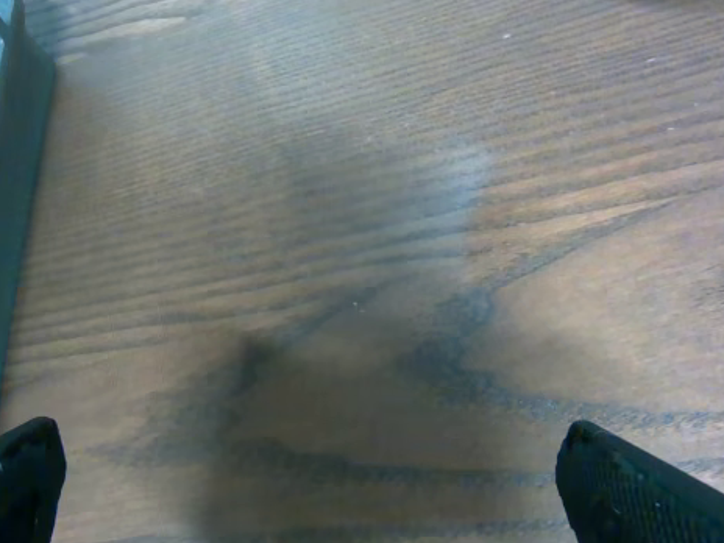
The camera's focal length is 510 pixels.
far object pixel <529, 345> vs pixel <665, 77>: Pixel <665, 77>
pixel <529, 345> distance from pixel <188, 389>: 12.6 cm
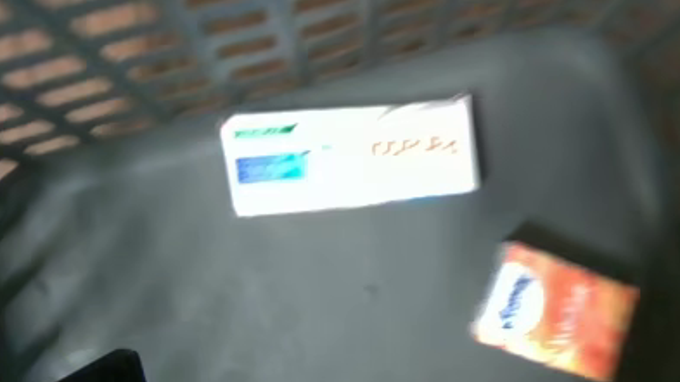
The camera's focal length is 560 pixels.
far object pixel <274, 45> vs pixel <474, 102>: Pixel <474, 102>
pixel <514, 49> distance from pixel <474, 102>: 3.9 cm
